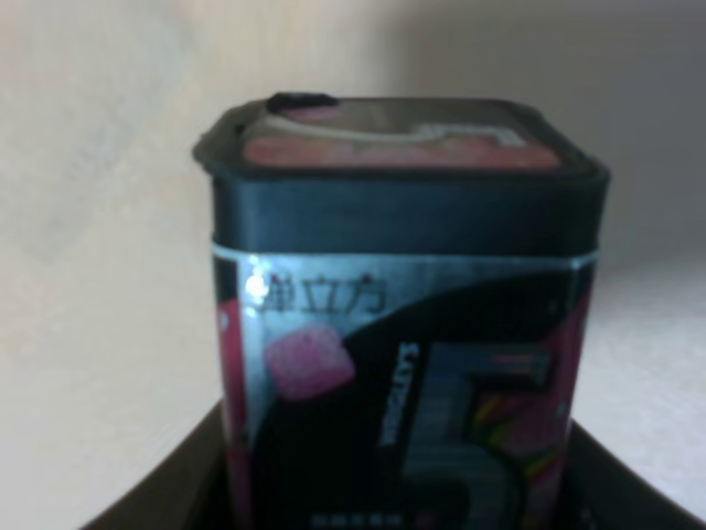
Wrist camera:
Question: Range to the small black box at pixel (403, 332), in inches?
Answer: 2.8 in

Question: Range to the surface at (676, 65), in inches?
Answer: 5.5 in

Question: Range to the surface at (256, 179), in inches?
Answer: 2.5 in

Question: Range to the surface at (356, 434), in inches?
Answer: 3.0 in

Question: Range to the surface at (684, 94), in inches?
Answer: 5.6 in

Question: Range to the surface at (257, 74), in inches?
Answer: 5.5 in

